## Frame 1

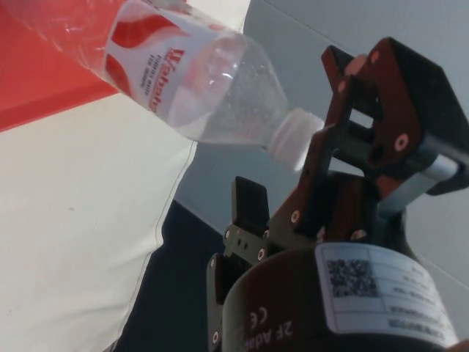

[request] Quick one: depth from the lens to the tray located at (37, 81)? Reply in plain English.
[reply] The camera is separated from the tray located at (37, 81) by 35.5 cm.
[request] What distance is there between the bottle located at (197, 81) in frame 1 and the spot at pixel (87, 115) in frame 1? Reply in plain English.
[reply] The bottle located at (197, 81) in frame 1 and the spot at pixel (87, 115) in frame 1 sit about 24.6 cm from each other.
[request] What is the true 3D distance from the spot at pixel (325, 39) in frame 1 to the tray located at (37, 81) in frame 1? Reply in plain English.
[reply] The real-world distance between the spot at pixel (325, 39) in frame 1 and the tray located at (37, 81) in frame 1 is approximately 75.3 cm.
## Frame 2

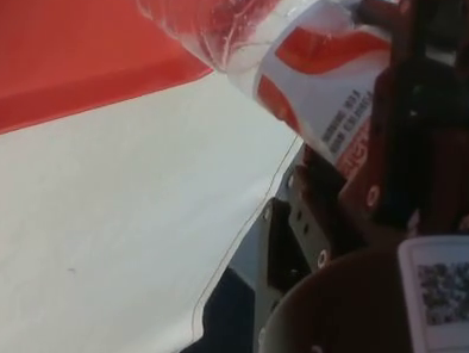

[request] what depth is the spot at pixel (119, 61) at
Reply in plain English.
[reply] The spot at pixel (119, 61) appears at a camera distance of 38.6 cm.
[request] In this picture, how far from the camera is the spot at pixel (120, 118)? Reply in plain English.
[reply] The camera depth at the spot at pixel (120, 118) is 43.5 cm.
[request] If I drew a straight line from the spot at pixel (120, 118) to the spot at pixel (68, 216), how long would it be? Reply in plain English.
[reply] Between the spot at pixel (120, 118) and the spot at pixel (68, 216), the distance is 7.9 cm.
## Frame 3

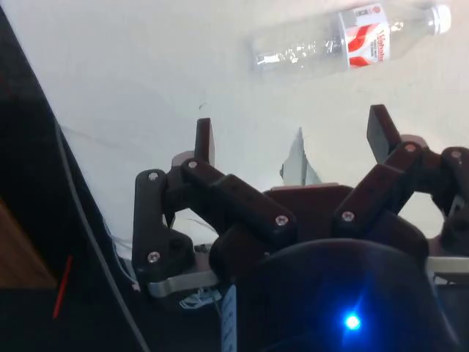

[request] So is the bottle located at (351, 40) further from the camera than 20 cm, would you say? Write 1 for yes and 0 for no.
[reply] 1
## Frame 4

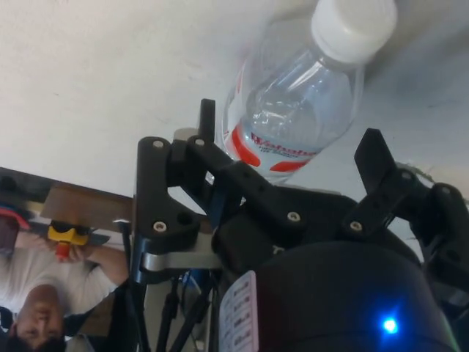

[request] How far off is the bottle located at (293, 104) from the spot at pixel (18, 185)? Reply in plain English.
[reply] The estimated distance from the bottle located at (293, 104) to the spot at pixel (18, 185) is 107.0 cm.
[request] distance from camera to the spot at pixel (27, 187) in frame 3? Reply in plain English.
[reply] The picture puts the spot at pixel (27, 187) in frame 3 at a depth of 164.2 cm.
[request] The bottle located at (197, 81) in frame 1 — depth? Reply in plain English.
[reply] The bottle located at (197, 81) in frame 1 appears at a camera distance of 23.5 cm.
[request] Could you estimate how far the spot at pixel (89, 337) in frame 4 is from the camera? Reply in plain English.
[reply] The camera's distance to the spot at pixel (89, 337) in frame 4 comes out to 341.5 cm.
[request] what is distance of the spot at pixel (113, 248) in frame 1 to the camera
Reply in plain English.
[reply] Seen from the camera, the spot at pixel (113, 248) in frame 1 lies at a depth of 72.5 cm.
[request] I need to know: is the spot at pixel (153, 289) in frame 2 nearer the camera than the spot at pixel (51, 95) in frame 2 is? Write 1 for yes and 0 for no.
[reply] 0
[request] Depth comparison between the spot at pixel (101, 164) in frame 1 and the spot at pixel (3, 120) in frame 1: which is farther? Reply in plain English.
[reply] When the spot at pixel (101, 164) in frame 1 and the spot at pixel (3, 120) in frame 1 are compared by camera distance, the farther is the spot at pixel (101, 164) in frame 1.
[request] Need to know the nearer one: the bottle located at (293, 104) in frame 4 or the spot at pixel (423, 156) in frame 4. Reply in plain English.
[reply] Of the bottle located at (293, 104) in frame 4 and the spot at pixel (423, 156) in frame 4, the one in front from the camera's view is the bottle located at (293, 104) in frame 4.
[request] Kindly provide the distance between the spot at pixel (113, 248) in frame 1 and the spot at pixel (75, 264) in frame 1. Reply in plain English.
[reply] The real-world distance between the spot at pixel (113, 248) in frame 1 and the spot at pixel (75, 264) in frame 1 is approximately 9.1 cm.
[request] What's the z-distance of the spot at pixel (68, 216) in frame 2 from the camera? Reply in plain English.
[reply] The spot at pixel (68, 216) in frame 2 lies at roughly 47.0 cm from the camera.
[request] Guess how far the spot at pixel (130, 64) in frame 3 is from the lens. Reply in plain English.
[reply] Measured from the camera, the spot at pixel (130, 64) in frame 3 is 60.1 cm away.
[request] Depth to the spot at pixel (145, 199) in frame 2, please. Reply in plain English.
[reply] The distance between the lens and the spot at pixel (145, 199) in frame 2 is 54.1 cm.
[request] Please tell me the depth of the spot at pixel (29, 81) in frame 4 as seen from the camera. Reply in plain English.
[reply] From where the picture was taken, the spot at pixel (29, 81) in frame 4 is about 34.4 cm away.
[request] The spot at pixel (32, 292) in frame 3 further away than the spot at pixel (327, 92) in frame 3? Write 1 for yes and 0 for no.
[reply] 1
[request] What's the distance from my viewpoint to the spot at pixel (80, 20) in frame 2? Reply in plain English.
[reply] Measured from the camera, the spot at pixel (80, 20) in frame 2 is 34.0 cm away.
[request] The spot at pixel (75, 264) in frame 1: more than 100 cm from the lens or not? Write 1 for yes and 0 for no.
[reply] 0
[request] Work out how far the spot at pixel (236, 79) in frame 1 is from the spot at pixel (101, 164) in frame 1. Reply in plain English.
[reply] The vector from the spot at pixel (236, 79) in frame 1 to the spot at pixel (101, 164) in frame 1 has a length of 33.6 cm.
